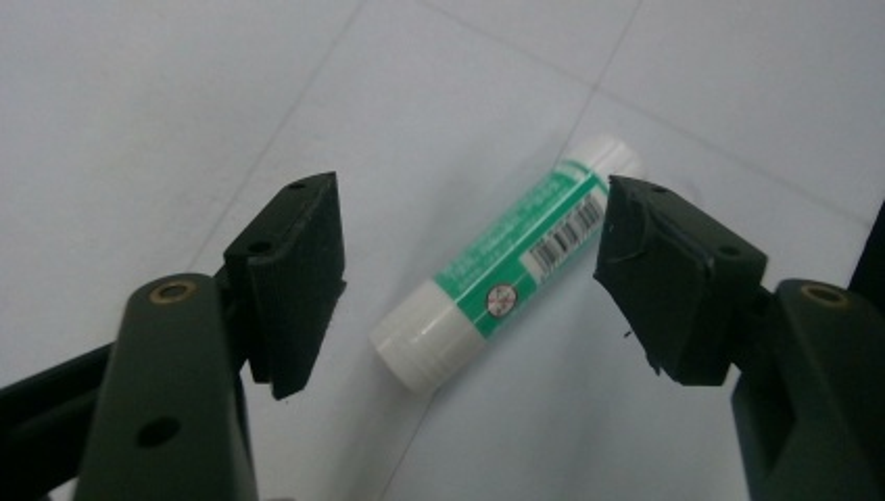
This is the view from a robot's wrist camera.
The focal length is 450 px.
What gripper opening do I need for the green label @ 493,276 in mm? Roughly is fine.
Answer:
22
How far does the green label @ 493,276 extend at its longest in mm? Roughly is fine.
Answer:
56
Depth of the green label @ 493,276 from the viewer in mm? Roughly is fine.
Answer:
131
